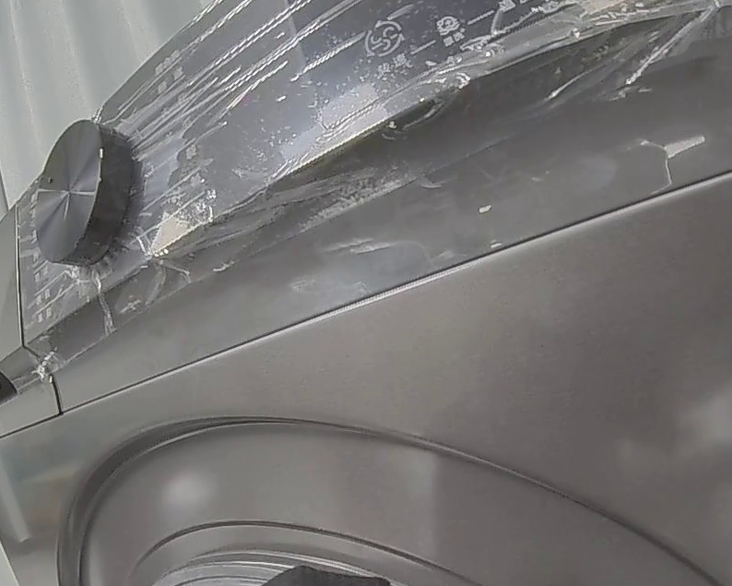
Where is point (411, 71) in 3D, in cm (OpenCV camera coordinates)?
(1.2, -5.5, 11.6)

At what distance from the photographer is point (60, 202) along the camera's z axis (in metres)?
0.17

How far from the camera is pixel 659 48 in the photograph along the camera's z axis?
3.76 inches

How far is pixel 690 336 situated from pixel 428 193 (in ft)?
0.24

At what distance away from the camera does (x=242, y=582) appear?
0.18m

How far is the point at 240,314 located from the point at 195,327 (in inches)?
0.83

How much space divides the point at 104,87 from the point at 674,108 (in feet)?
3.48

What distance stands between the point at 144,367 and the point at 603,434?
160mm

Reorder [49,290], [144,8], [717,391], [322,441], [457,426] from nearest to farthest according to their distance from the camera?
[717,391] → [457,426] → [322,441] → [49,290] → [144,8]

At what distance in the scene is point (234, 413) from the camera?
0.523 feet

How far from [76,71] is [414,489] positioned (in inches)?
45.19

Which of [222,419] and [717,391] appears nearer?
[717,391]

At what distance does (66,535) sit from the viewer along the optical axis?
234 mm

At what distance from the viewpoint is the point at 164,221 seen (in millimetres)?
154

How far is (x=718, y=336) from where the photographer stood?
0.329ft

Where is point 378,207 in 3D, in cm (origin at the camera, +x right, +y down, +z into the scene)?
(0.4, -2.3, 12.9)

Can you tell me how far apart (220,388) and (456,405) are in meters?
0.08

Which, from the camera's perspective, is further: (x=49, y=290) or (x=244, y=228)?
(x=49, y=290)

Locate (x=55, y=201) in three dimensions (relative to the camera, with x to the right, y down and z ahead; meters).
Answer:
(-0.126, -0.041, 0.172)

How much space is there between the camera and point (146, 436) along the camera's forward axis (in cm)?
18.4

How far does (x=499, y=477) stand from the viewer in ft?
0.42

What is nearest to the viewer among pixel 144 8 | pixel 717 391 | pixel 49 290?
pixel 717 391

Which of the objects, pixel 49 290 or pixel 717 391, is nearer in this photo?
pixel 717 391
